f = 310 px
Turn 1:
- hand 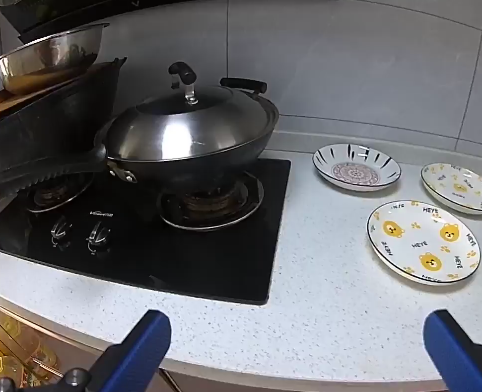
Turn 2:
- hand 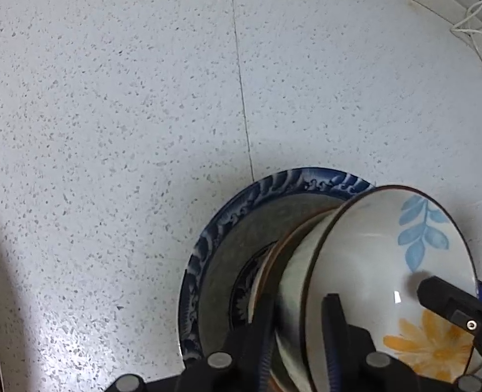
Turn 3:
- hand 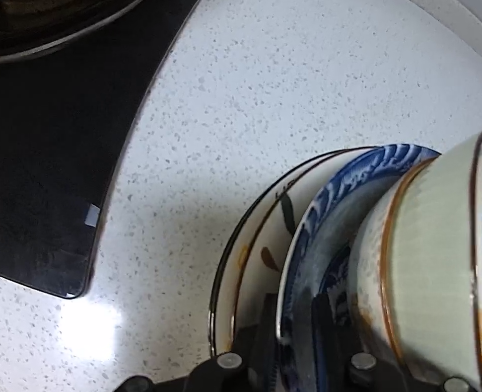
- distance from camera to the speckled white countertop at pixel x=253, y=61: 21 cm
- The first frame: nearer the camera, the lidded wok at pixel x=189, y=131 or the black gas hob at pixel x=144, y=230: the lidded wok
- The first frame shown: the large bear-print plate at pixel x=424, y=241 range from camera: 44 cm
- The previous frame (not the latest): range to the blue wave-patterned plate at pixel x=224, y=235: 16 cm
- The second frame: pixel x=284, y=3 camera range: 28 cm
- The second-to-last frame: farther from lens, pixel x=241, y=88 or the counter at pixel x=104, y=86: pixel x=241, y=88
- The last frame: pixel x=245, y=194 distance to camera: 18 cm
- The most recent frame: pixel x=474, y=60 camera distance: 34 cm
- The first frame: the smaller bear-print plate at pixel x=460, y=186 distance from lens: 58 cm
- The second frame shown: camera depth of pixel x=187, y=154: 20 cm
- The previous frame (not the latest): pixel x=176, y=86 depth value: 22 cm
